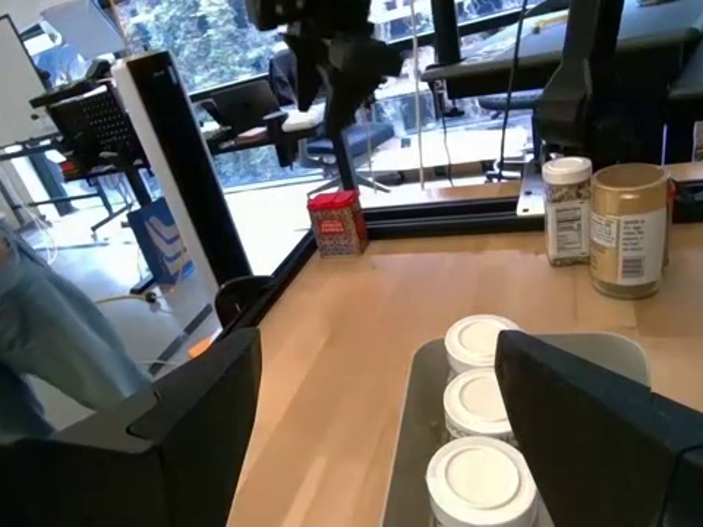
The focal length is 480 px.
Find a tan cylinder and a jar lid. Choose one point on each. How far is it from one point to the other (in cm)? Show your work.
Tan cylinder: pixel (629, 185), depth ≈ 41.9 cm
Jar lid: pixel (479, 477), depth ≈ 20.1 cm
Difference in the image plane ≈ 26.3 cm
Depth difference = 41.9 − 20.1 = 21.8 cm
Total distance = √(difference in the image plane² + depth difference²) = √(26.3² + 21.8²) = 34.2 cm
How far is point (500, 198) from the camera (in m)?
0.650
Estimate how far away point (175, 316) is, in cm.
250.4
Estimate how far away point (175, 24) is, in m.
3.390
